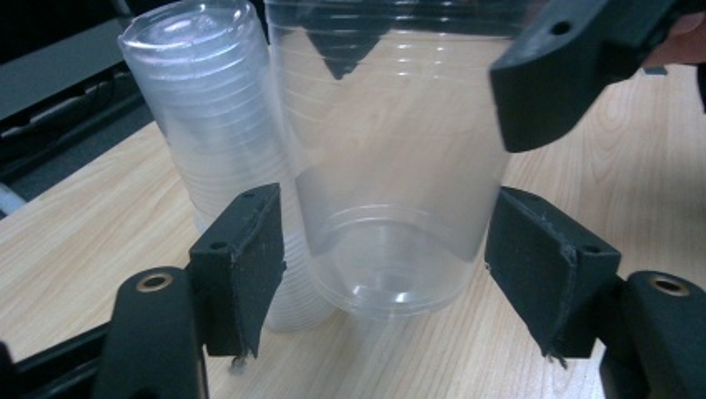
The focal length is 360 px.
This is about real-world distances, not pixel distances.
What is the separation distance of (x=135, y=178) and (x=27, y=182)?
4.688ft

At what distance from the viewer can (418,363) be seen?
21.4cm

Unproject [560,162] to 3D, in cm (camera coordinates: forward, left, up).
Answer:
(31.9, -18.4, 3.4)

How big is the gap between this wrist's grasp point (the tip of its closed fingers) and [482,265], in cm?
16.8

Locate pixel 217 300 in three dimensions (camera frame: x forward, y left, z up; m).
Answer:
(0.073, 0.028, -0.020)

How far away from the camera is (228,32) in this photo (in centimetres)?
12.3

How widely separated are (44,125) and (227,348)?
2.131 metres

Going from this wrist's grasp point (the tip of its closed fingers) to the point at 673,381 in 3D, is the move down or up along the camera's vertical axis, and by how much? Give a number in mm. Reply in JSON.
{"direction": "down", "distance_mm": 18}

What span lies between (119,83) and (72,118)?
32.4 cm

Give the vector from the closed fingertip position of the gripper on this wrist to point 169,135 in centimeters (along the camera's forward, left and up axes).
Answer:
(2.9, 8.3, 3.3)

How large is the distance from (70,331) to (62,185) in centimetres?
19.1

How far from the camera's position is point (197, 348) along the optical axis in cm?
5.6

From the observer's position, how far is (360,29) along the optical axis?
8.6 centimetres

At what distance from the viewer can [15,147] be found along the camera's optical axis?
5.062 ft

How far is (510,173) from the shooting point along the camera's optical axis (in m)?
0.317

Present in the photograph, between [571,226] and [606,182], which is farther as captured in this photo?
[606,182]

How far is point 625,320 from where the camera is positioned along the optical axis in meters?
0.067

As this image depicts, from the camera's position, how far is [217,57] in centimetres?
12.2

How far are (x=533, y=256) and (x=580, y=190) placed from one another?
253 mm

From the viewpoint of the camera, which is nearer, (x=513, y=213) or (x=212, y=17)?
(x=513, y=213)

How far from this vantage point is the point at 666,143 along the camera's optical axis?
32.0cm

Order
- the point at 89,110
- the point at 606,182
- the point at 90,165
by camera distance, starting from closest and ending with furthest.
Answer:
the point at 606,182 → the point at 90,165 → the point at 89,110

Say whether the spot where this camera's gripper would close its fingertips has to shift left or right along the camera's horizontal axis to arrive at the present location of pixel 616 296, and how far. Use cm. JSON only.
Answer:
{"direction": "right", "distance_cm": 4.3}

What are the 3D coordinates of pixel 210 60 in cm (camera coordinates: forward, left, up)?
(12.1, 4.8, 4.7)

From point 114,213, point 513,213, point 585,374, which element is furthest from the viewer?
point 114,213

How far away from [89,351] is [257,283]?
0.033 meters

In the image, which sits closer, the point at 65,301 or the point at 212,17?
the point at 212,17
